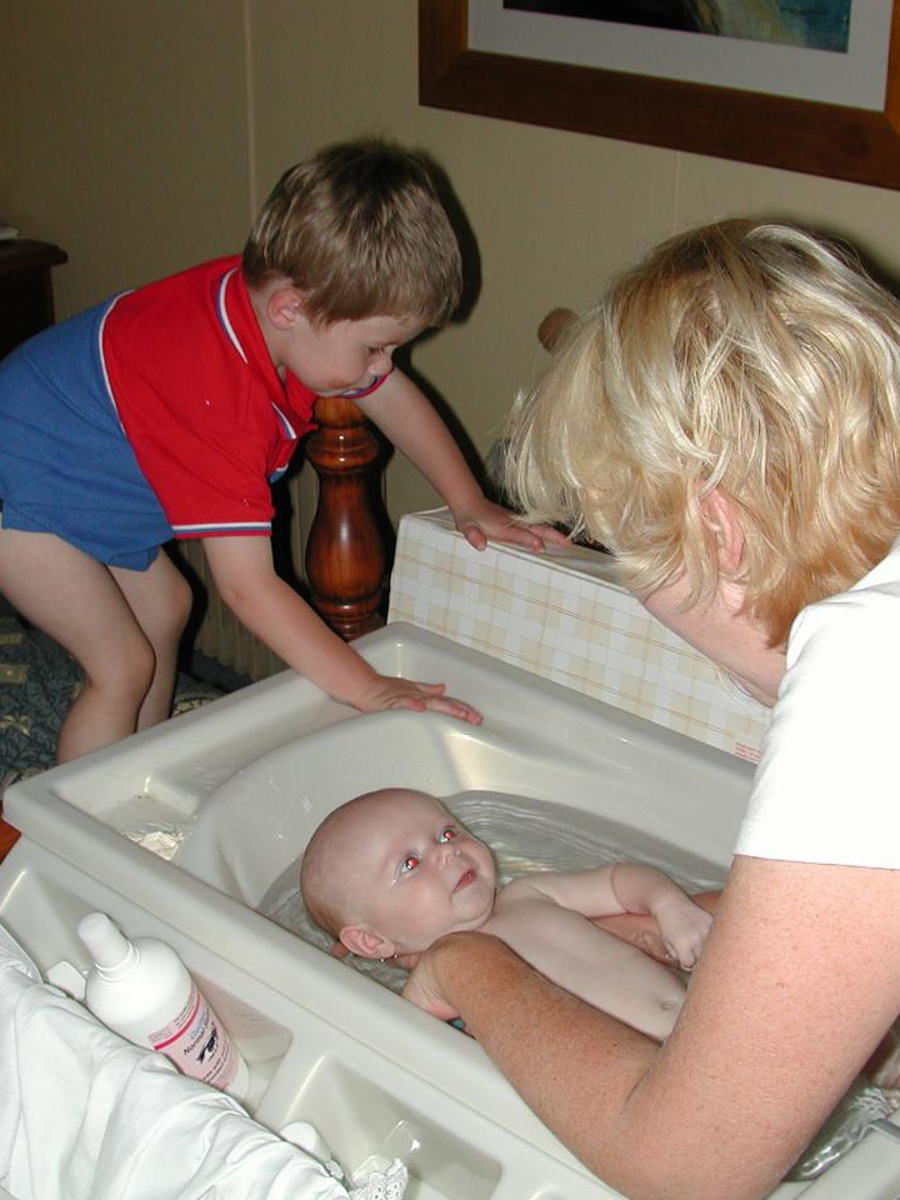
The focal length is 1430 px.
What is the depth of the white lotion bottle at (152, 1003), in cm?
95.9
